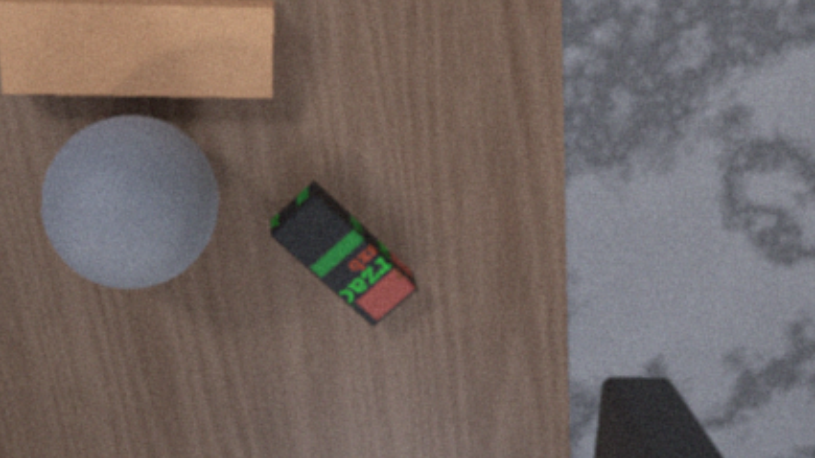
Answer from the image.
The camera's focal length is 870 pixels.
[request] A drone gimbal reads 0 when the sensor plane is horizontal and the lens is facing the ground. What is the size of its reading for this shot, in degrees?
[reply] 27
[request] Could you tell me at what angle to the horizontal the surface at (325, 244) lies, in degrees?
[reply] 0
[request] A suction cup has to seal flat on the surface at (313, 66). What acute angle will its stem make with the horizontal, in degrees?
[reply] 90
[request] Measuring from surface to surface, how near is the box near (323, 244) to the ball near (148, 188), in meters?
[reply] 0.023
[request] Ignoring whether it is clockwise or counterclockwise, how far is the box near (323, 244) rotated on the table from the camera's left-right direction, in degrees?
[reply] 48
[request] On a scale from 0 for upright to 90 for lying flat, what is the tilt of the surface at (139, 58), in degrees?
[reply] 90
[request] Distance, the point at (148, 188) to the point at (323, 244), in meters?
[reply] 0.076
